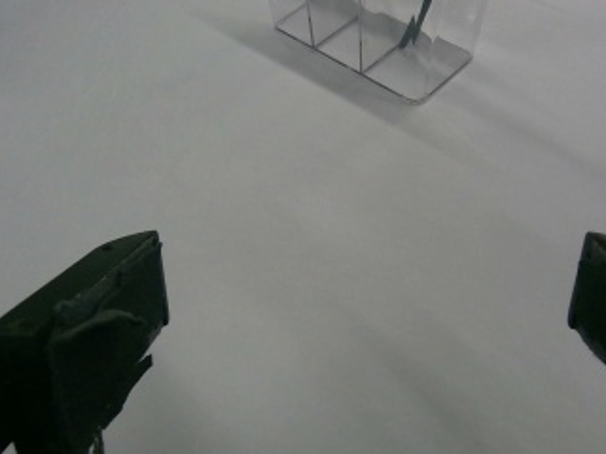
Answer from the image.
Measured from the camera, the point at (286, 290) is 18.5 centimeters away.
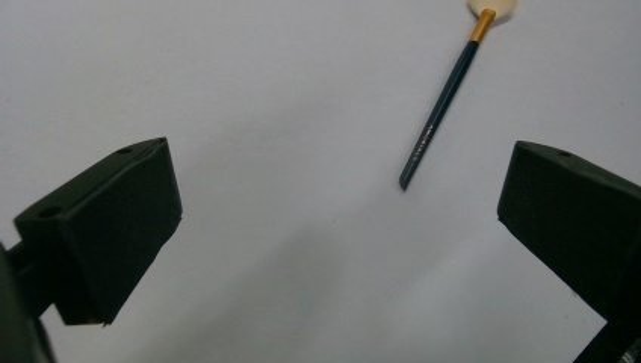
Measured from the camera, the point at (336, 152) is 16.8 centimeters away.
